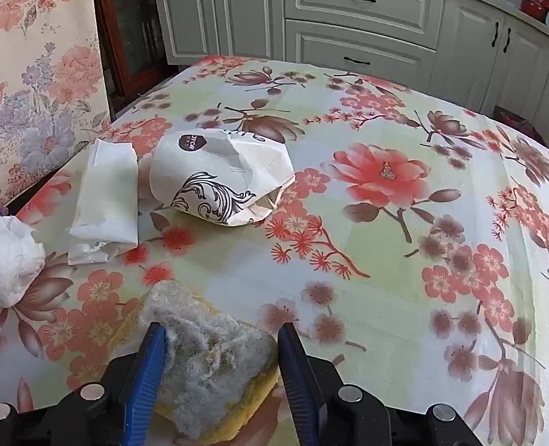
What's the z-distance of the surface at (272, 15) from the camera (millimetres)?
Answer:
1381
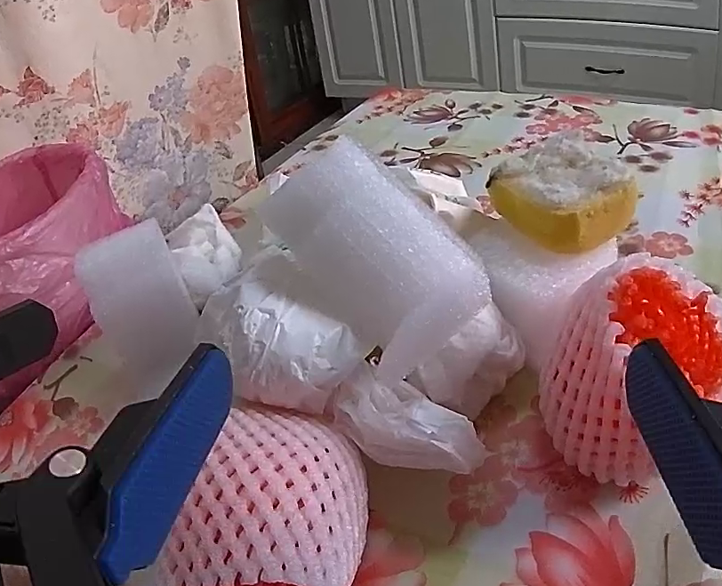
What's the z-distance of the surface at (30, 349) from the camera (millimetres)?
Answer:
149
